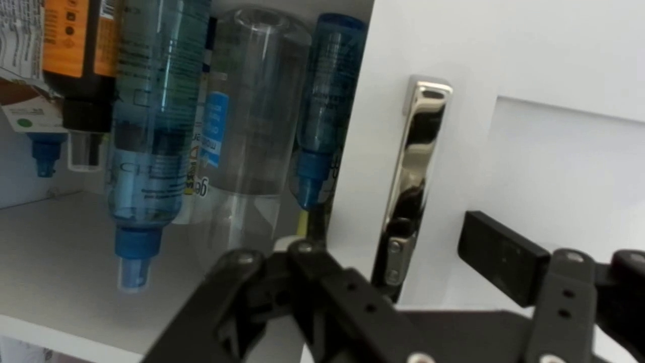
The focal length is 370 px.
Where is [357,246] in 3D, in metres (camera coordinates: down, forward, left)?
(0.028, 0.163, -0.014)

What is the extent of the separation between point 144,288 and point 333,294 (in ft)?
0.667

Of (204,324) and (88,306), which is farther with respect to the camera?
(88,306)

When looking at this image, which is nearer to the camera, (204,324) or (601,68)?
(204,324)

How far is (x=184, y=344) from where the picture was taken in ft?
0.267

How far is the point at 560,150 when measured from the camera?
0.150m

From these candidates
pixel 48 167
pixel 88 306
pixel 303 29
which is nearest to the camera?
pixel 303 29

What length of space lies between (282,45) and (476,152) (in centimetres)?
16.2

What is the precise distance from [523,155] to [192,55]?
18.9 centimetres

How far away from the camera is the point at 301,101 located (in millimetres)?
272

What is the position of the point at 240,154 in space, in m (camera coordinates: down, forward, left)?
(-0.020, 0.258, 0.059)

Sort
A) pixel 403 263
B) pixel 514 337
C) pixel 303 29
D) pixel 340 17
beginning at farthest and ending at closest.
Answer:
pixel 303 29
pixel 340 17
pixel 403 263
pixel 514 337

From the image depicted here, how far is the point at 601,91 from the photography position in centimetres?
14.3

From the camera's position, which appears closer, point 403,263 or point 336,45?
point 403,263

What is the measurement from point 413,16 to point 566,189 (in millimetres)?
94

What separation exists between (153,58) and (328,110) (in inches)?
4.22

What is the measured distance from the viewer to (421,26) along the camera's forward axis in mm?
149

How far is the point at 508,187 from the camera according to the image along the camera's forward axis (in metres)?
0.154

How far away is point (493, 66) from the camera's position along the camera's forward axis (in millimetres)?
147

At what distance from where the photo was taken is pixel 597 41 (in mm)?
141

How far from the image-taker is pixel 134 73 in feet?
0.705

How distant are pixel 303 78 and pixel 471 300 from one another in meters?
0.184

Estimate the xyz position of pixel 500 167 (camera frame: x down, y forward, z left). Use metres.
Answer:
(-0.006, 0.153, -0.072)
